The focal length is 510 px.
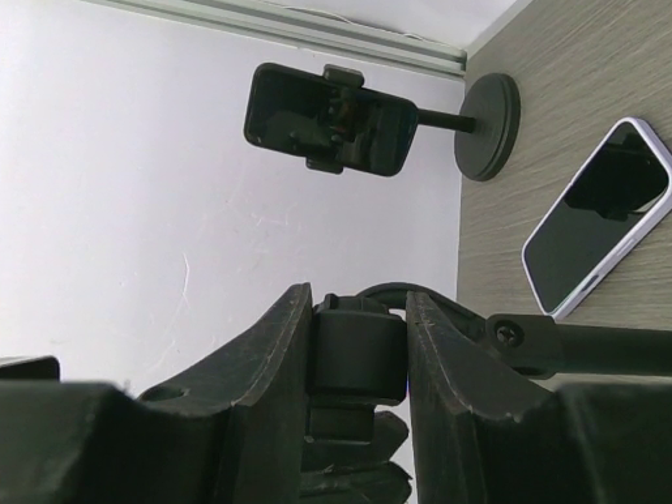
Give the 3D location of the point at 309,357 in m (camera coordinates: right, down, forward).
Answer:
(-0.006, 0.026, 0.126)

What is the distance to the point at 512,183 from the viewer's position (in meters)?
0.484

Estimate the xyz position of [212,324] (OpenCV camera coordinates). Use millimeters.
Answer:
(-137, 81, 581)

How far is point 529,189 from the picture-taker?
0.454 metres

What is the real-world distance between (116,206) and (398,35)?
1.294 feet

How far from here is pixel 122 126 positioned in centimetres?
57.5

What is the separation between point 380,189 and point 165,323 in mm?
296

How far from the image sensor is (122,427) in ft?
0.139

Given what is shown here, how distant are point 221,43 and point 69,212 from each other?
25.6cm

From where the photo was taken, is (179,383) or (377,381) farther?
(377,381)

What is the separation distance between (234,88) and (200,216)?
158 millimetres

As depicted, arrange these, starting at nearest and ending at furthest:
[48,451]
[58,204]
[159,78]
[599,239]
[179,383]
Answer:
[48,451] → [179,383] → [599,239] → [58,204] → [159,78]

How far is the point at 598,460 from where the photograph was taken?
3.4 centimetres

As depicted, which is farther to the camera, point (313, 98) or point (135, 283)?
point (135, 283)

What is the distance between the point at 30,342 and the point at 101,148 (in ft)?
0.704

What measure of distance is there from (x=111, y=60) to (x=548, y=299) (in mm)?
520

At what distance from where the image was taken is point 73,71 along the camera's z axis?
1.862 ft

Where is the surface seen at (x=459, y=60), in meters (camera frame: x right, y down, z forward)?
(0.163, -0.251, 0.656)

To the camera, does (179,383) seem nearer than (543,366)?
Yes

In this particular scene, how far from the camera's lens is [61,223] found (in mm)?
553

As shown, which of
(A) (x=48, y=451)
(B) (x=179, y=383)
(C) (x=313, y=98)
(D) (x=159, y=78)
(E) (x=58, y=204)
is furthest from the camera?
(D) (x=159, y=78)

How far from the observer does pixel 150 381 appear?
0.562m

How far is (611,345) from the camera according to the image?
178mm
